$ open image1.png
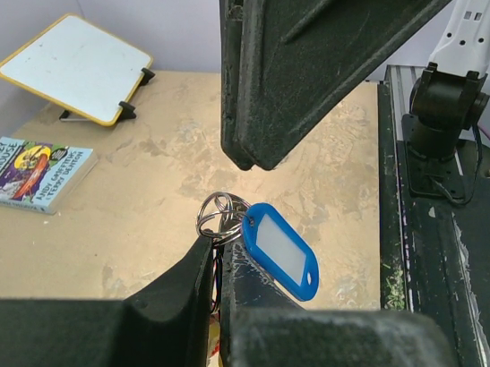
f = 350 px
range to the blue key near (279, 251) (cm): 12.7
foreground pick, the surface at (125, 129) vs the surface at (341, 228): surface at (341, 228)
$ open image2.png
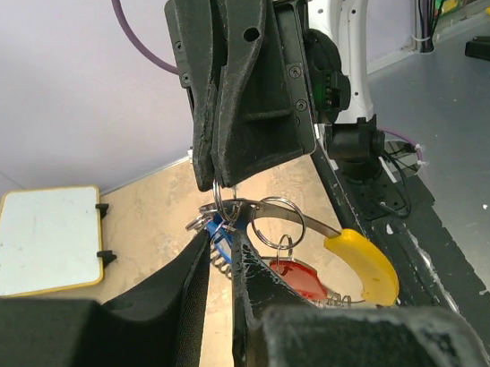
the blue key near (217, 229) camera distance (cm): 13.5
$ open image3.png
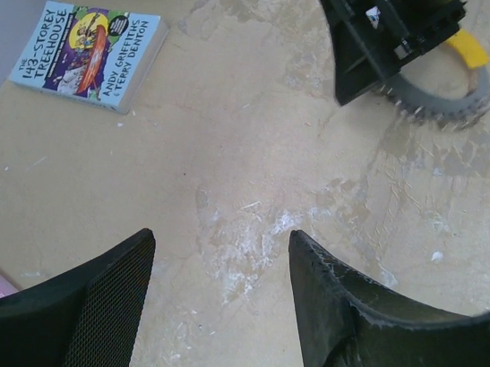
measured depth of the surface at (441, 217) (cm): 30.5
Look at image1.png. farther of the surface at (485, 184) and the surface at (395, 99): surface at (395, 99)
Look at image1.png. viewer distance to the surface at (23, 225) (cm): 51.3
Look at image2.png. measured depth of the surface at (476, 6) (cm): 78.9
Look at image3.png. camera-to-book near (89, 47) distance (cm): 45.1
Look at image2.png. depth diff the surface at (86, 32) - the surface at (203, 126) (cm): 52.1
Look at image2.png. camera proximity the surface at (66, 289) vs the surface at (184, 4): surface at (184, 4)
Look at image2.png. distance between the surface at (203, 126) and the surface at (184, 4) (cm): 8.6
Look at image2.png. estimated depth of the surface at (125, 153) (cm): 88.4
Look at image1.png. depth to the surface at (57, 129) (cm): 68.9
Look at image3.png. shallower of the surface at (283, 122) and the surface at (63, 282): surface at (63, 282)
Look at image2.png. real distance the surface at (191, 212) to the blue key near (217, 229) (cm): 63.7
